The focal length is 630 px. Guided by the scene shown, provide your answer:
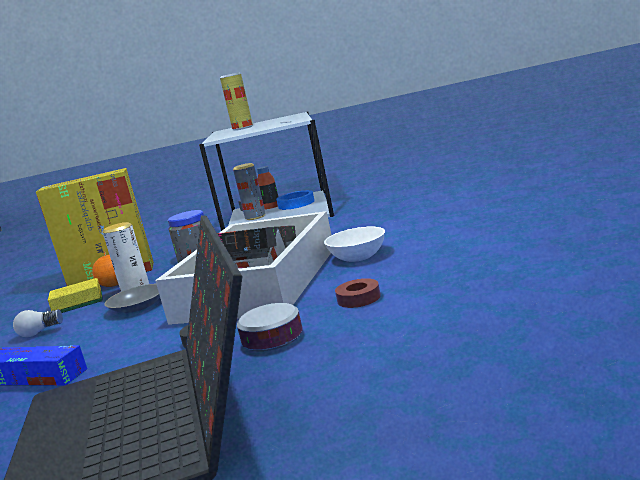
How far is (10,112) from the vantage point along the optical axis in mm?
4325

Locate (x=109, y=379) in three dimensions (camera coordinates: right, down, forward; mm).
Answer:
(-270, 179, 812)

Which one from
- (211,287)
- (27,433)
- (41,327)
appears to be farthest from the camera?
(41,327)

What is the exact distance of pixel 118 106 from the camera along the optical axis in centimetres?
439.9

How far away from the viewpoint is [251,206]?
5.088 ft

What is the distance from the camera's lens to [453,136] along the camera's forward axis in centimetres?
223.7

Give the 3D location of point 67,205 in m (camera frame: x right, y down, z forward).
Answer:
(-0.505, -0.069, 1.266)

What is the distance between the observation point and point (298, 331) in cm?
84.0

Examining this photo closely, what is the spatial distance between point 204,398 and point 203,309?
11.0 cm

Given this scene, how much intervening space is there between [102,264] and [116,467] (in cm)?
69.3

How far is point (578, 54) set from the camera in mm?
4699

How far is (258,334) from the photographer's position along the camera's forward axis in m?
0.816

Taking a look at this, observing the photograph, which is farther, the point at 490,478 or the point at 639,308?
the point at 639,308

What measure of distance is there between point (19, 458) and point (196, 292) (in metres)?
0.262

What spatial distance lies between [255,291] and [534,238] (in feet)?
1.515

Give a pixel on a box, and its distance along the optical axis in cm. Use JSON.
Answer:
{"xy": [256, 238], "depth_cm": 96.8}

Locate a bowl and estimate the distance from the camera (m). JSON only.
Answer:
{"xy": [133, 298], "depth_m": 1.144}

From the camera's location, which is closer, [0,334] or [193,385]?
[193,385]

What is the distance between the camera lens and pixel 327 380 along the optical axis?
71.6cm
